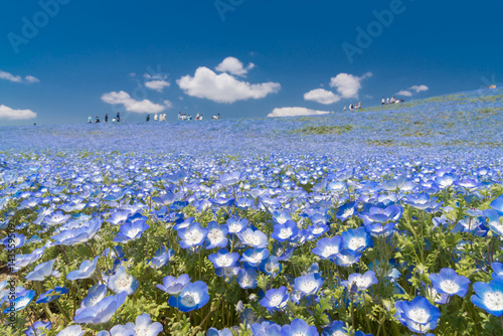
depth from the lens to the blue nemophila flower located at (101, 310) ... 15.5 cm
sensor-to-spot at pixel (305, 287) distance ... 19.8 cm
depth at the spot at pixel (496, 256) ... 20.6 cm
